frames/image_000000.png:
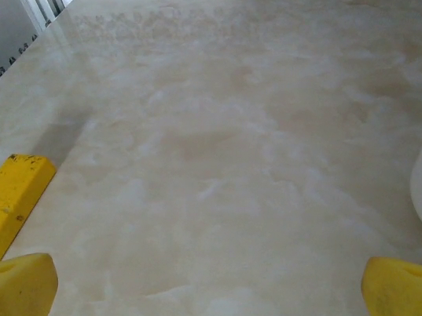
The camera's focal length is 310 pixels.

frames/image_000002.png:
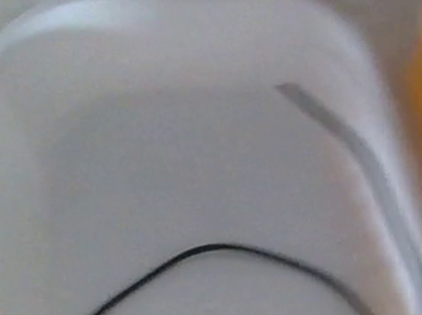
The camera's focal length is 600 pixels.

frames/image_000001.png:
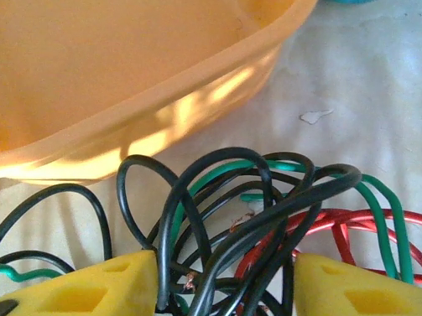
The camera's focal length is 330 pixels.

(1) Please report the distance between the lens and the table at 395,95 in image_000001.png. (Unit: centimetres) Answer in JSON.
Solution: {"answer_cm": 16.3}
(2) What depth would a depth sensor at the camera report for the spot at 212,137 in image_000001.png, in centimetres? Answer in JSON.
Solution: {"answer_cm": 15.9}
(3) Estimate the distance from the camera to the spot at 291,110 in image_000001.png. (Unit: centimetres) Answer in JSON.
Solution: {"answer_cm": 16.2}
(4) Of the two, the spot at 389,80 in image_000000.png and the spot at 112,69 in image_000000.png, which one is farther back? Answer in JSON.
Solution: {"answer": "spot at 112,69 in image_000000.png"}
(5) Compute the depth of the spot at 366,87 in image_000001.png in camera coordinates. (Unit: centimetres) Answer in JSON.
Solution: {"answer_cm": 16.5}
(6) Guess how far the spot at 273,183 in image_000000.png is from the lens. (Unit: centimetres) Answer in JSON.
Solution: {"answer_cm": 18.6}
